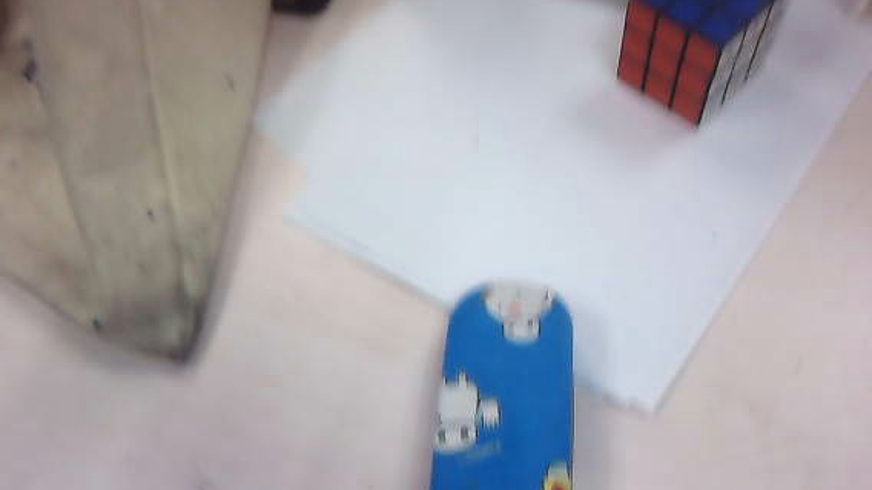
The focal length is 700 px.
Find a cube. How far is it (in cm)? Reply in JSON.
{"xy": [699, 26], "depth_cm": 34.5}
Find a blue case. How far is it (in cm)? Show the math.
Pixel: (501, 460)
Edge pixels: (433, 454), (570, 466)
Apparent size = sqrt((570 - 433)**2 + (466 - 454)**2) = 138 px
True size ~ 5.9 cm
Depth = focal length * true size / apparent size = 700 * 5.9 / 138 = 29.9 cm
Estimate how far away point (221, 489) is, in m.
0.355
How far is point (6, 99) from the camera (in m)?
0.480
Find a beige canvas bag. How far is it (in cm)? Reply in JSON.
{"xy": [68, 139], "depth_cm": 36.8}
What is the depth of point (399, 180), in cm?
41.4
